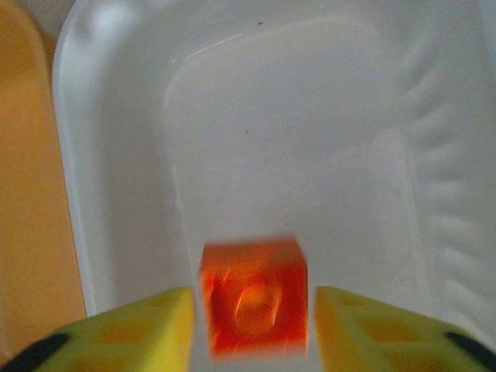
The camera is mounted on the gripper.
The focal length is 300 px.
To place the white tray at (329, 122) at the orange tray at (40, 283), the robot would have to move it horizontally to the left in the image.
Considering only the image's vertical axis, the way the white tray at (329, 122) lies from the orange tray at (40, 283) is up.
